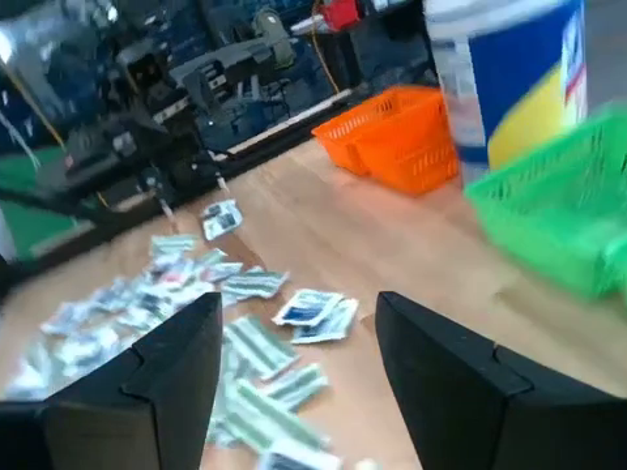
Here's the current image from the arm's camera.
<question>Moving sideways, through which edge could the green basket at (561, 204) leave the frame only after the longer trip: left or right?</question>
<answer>Left</answer>
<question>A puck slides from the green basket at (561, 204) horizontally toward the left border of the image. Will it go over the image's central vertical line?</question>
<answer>Yes</answer>
